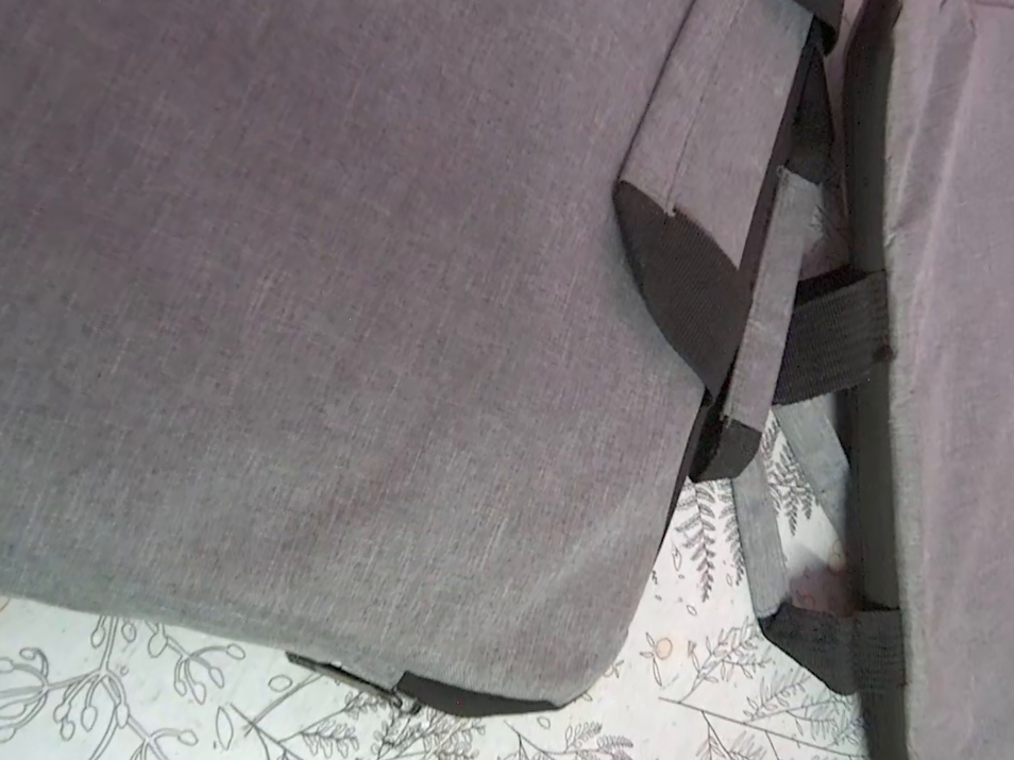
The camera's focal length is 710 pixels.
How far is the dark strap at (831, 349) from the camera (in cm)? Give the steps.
Actual size: about 3.9 cm
Endpoints: (826, 288), (835, 390)
Size in pixels = sqrt((835 - 826)^2 + (390 - 288)^2) = 102 px
Distance from the camera = focal length * actual size / size in pixels = 710 * 3.9 / 102 = 27.1 cm
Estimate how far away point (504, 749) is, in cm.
24.4
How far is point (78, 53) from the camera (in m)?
0.144
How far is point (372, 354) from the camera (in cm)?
18.0
